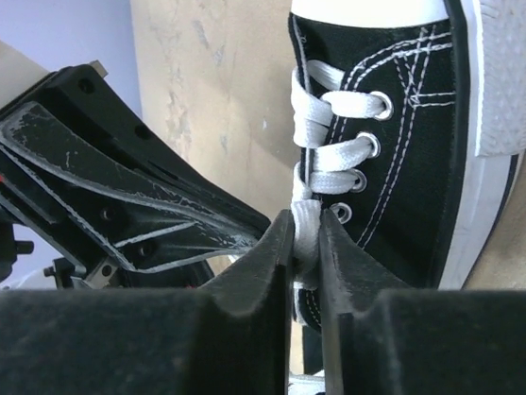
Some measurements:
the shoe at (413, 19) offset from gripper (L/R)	Right: 2.8cm
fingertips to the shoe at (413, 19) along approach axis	1.6cm
